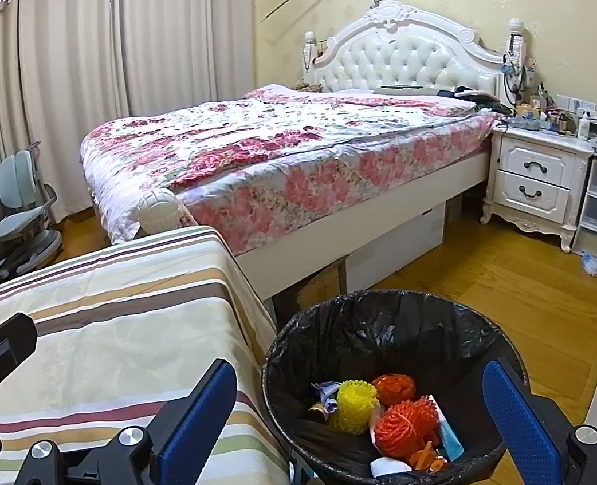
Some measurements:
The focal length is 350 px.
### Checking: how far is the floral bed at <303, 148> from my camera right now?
about 0.97 m

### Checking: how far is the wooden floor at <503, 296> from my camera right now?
about 1.21 m

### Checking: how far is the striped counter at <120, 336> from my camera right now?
about 0.31 m

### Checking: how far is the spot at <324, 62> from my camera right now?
about 2.72 m

